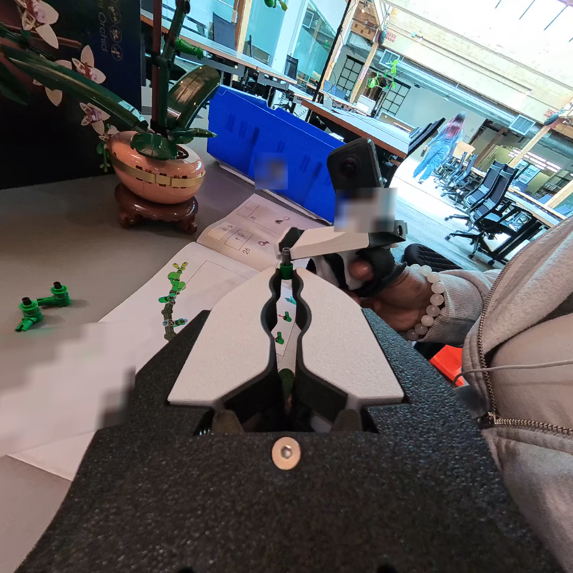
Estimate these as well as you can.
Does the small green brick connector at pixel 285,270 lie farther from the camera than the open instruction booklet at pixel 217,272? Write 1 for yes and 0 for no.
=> 0
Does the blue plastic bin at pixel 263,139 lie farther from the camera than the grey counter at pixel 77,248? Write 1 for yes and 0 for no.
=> 1
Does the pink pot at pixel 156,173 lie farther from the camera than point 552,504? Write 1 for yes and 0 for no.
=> 1
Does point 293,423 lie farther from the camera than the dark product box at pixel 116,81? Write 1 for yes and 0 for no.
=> 0
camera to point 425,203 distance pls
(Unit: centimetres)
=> 433.3 centimetres
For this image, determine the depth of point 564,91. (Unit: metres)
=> 4.567 metres
